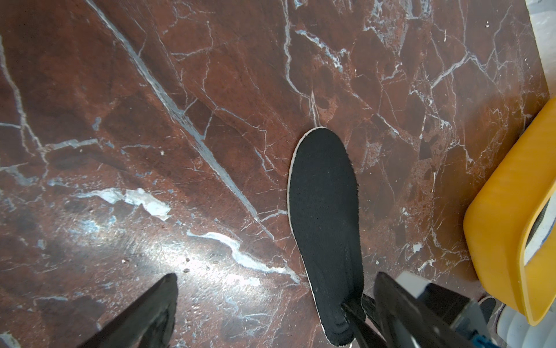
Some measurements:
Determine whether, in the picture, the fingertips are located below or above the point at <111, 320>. above
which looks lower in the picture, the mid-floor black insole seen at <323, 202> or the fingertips the fingertips
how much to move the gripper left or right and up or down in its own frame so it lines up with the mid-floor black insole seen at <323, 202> right: 1.8 inches, then down: 1.0 inches
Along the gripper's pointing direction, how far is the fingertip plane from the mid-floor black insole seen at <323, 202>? 3.9 inches
